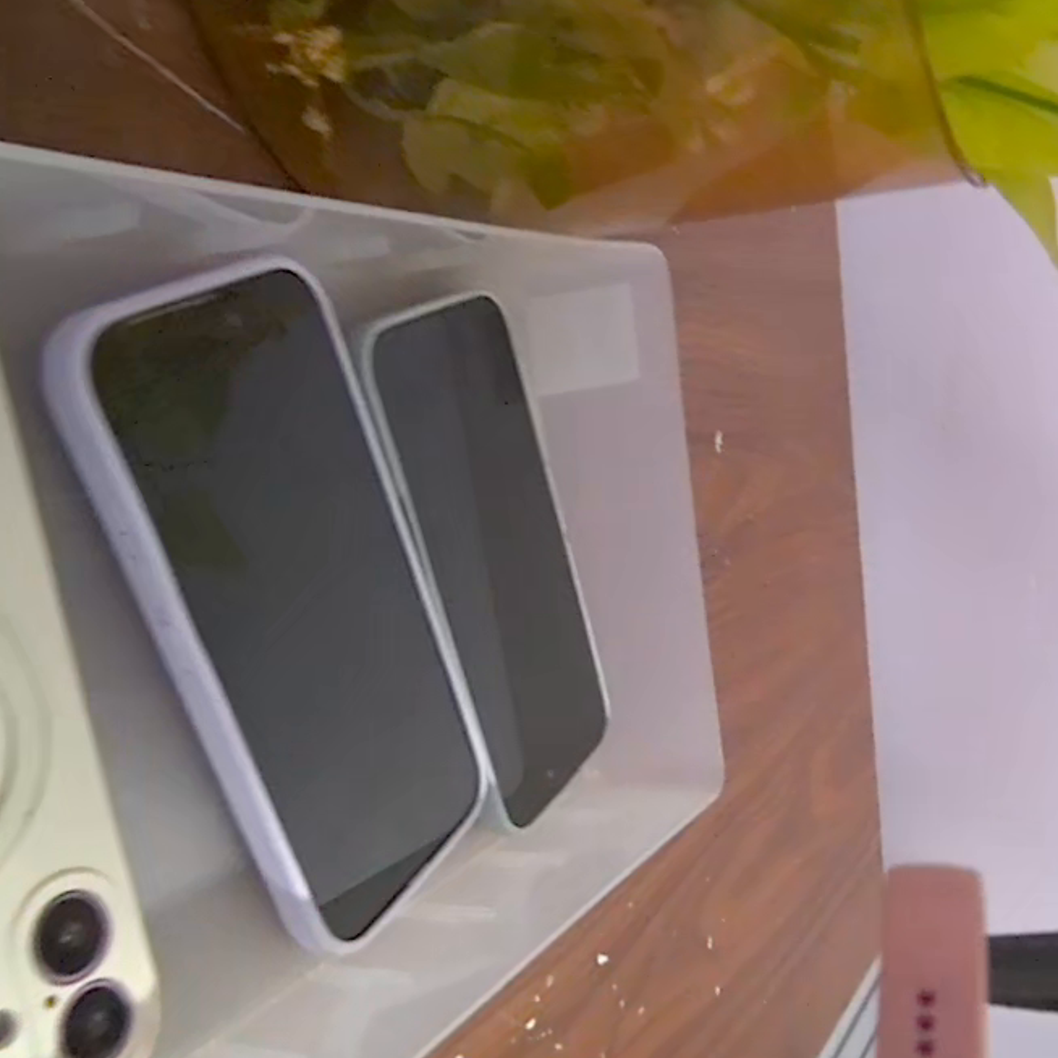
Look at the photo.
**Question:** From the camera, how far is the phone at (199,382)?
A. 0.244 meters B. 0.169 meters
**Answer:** A.

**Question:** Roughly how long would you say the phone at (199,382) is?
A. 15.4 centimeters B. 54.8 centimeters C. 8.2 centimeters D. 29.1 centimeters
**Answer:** A.

